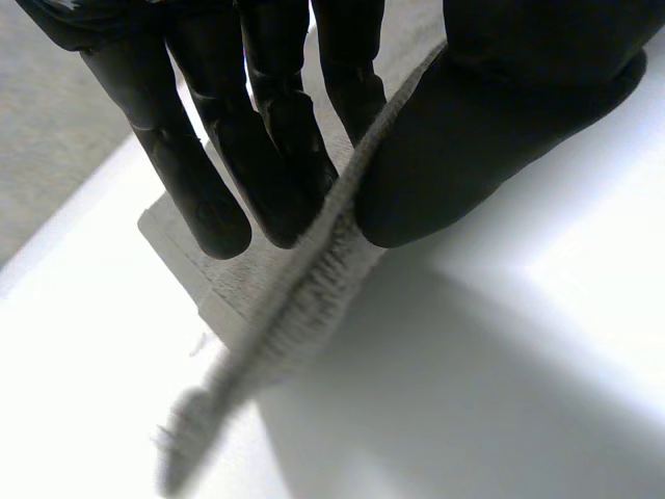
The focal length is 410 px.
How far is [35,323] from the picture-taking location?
0.503 m

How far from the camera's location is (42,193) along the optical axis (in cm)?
65.6

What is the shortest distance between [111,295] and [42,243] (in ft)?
0.829

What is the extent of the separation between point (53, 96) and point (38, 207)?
17.9 centimetres

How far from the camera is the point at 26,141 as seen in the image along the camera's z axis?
621 mm

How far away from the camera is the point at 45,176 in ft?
2.133

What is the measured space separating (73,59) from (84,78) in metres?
0.028

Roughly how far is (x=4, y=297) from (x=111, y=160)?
0.260 m

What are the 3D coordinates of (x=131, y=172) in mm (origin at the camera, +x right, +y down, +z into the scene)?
(-311, -125, 625)

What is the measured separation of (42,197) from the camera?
2.158 ft

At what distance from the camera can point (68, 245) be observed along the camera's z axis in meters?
0.581

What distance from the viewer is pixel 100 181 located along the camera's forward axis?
2.144 feet

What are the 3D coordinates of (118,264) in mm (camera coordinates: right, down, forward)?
(-266, 14, 502)

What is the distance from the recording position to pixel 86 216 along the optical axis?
60.8 cm

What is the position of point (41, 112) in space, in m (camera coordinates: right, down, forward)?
(-0.447, -0.215, 0.618)

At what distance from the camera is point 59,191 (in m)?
0.669

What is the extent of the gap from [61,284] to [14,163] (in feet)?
0.787
